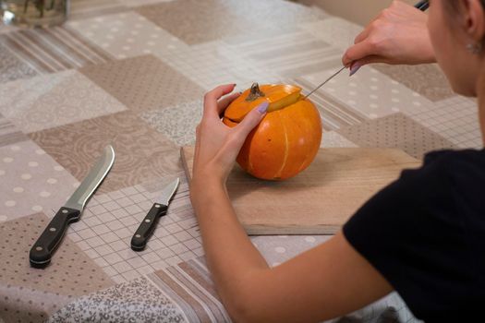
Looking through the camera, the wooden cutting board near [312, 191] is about 207 cm away.
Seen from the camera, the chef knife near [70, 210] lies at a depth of 198 cm.
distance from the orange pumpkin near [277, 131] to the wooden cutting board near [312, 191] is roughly 12 cm
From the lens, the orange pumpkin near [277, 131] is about 203 cm away.
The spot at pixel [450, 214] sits 157 cm from the camera.
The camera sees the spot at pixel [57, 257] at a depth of 190 cm.
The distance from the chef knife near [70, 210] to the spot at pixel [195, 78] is 68 cm.
